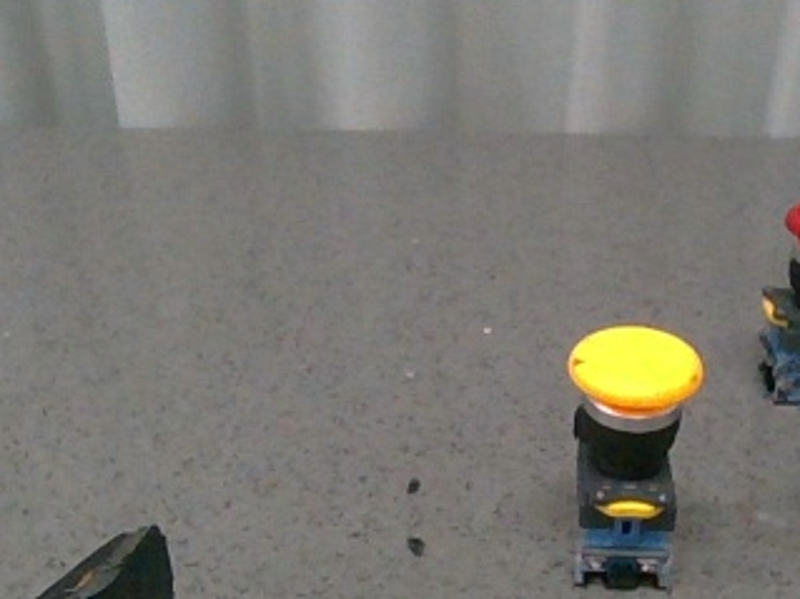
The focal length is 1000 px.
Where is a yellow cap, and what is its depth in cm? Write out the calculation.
Position in the image: (635, 369)
Endpoints: (570, 370), (703, 370)
Size in the image = 703 - 570 = 133 px
Real size: about 3.8 cm
Distance from the camera = focal length * real size / size in the image = 1000 * 3.8 / 133 = 28.6 cm
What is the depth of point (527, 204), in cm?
59.1
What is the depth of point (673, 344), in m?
0.297
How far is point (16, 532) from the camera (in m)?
0.334
